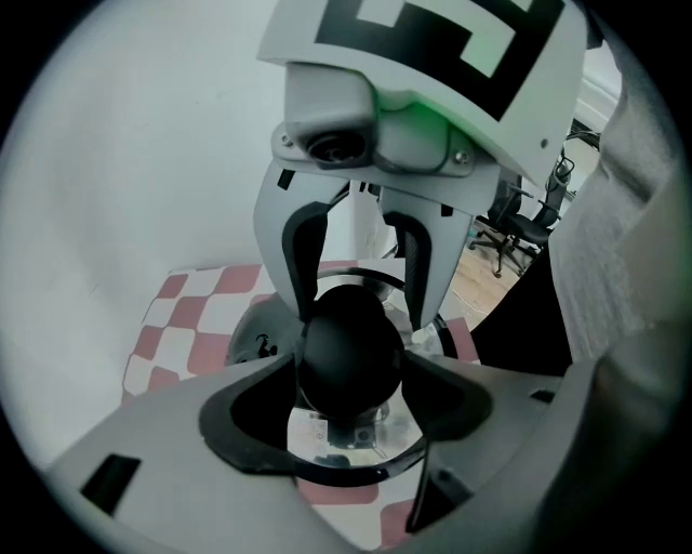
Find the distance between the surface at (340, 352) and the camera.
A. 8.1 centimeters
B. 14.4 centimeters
A
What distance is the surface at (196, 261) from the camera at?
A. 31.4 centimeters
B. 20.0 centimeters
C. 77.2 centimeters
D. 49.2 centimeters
A
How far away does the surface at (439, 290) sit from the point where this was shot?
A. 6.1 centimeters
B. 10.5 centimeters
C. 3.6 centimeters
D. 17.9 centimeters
B
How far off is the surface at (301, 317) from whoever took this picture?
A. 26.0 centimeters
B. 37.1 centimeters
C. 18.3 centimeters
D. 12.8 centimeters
D
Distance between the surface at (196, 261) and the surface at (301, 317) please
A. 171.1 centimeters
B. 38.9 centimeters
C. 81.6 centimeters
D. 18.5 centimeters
B
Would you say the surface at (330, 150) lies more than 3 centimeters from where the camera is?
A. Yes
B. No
A
